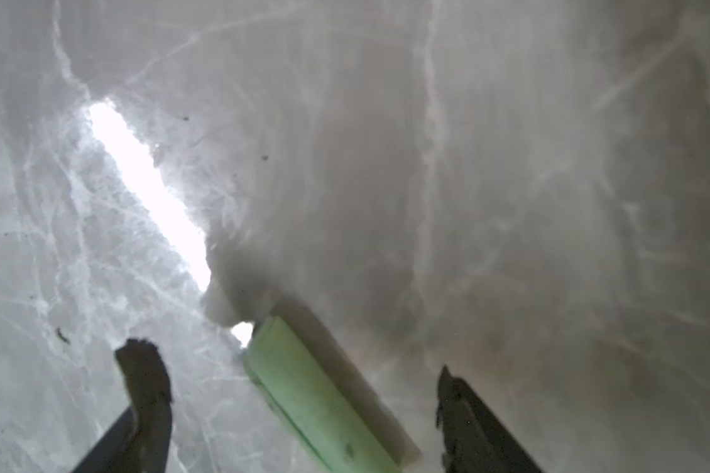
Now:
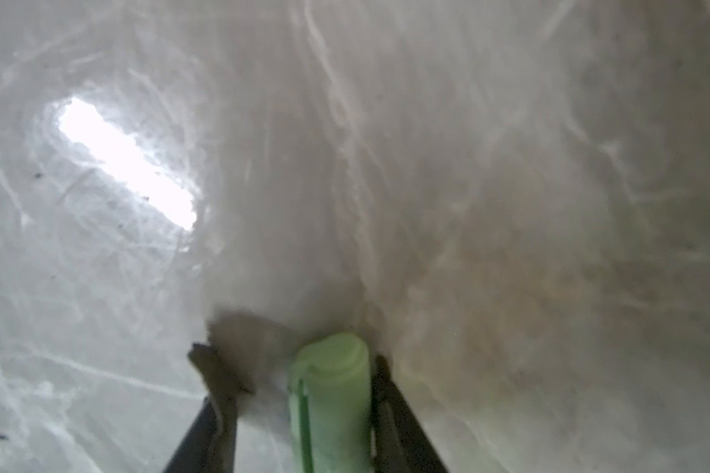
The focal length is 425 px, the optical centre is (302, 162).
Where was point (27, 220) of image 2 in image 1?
[163, 152]
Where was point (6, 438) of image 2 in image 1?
[68, 342]
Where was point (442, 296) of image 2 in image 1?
[474, 301]
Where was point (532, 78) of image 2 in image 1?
[581, 138]
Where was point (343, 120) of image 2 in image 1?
[432, 135]
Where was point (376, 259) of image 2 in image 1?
[429, 254]
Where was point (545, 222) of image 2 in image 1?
[569, 257]
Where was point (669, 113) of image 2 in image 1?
[679, 191]
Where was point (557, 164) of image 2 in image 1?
[587, 211]
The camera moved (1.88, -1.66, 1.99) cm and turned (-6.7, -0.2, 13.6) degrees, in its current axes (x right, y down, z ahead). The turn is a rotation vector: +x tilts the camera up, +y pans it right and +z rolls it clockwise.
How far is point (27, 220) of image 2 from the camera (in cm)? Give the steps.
Match in image 1: (163, 152)
Lens distortion: small
Corrected for the turn = (163, 152) rotated by (6.7, 0.2, -13.6) degrees = (160, 136)
Shift in x = 160 - 27 = 133 px
Pixels from centre = 160 - 302 = -142 px
Depth = (focal length * move right - pixels from centre * move ahead) / shift = (425 * 1.88 - (-142) * 1.99) / 133 = (799 - (-282.58)) / 133 = 1081.58 / 133 = 8.1 cm
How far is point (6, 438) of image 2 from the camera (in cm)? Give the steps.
Match in image 1: (68, 342)
Lens distortion: small, but non-square pixels can throw off triangulation
Estimated depth: about 10.4 cm
